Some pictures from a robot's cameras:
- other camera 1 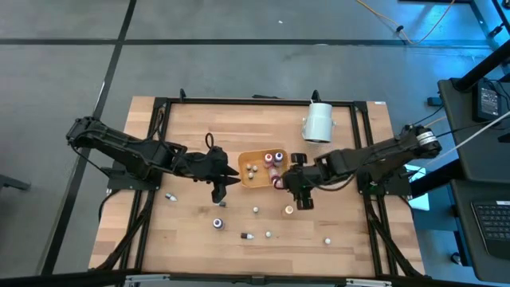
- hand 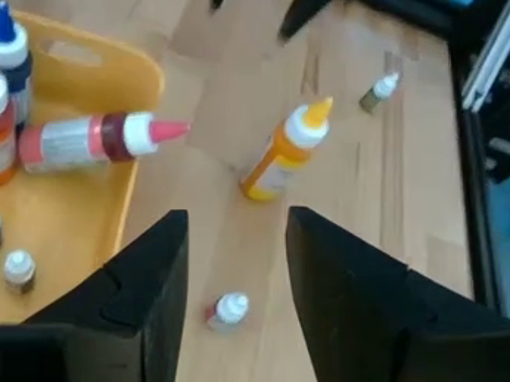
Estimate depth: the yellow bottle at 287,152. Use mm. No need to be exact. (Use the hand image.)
~345 millimetres.
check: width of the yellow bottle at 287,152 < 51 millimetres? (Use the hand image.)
Yes.
